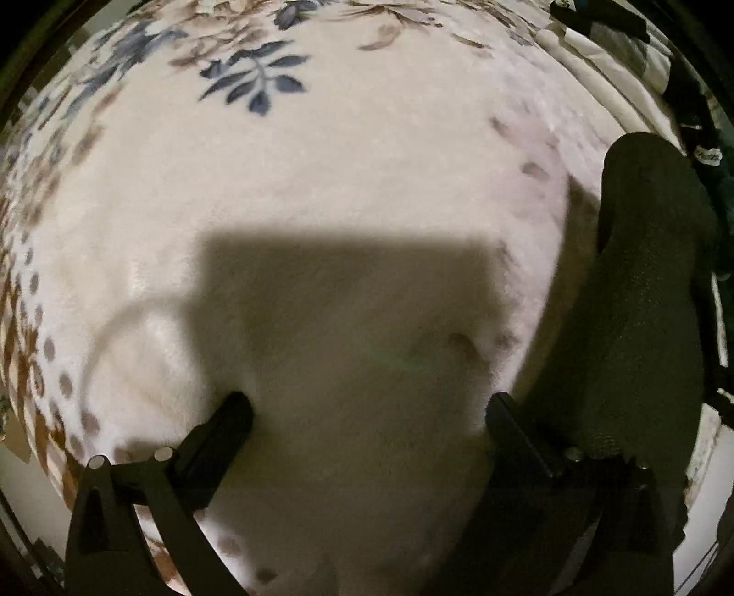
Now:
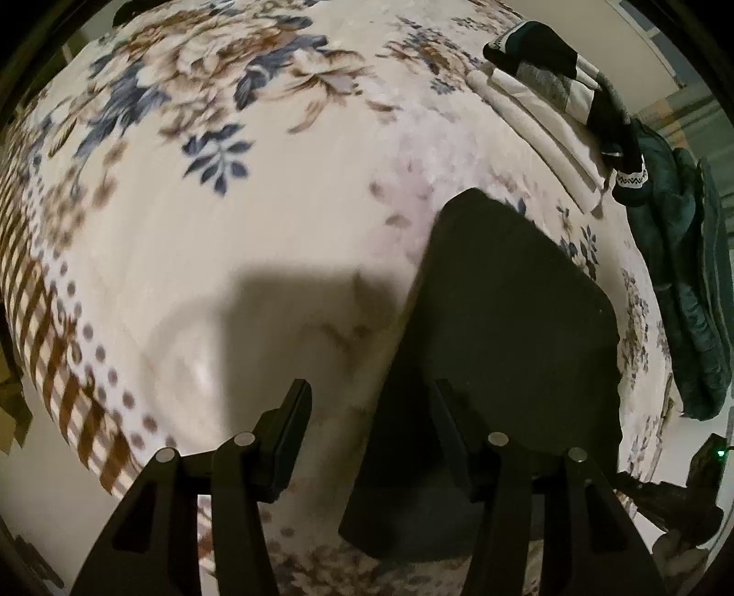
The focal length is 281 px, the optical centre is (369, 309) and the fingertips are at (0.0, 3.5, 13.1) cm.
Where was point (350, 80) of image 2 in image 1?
[423, 14]
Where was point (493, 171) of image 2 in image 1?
[596, 133]
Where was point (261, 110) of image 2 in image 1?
[316, 27]
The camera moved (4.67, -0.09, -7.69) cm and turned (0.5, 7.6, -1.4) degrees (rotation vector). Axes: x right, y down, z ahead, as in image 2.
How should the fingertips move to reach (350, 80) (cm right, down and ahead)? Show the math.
In image 1: (423, 14)
Lens distortion: too large to triangulate
Depth by eye ≈ 19.7 cm
Right of the camera ≈ -1.7 cm
Down from the camera ≈ -21.4 cm
From the fingertips = (right, down, depth) - fingertips = (-1.7, -21.4, 19.7) - (0.0, 3.5, 13.1) = (-1.7, -24.9, 6.6) cm
Between the fingers? no
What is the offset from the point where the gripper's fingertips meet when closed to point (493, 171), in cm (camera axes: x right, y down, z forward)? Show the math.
In image 1: (596, 133)
Lens distortion: too large to triangulate
Depth by eye ≈ 24.0 cm
Right of the camera ≈ 12.6 cm
Down from the camera ≈ -14.1 cm
From the fingertips = (right, down, depth) - fingertips = (12.6, -14.1, 24.0) - (0.0, 3.5, 13.1) = (12.6, -17.6, 10.9) cm
Between the fingers? no
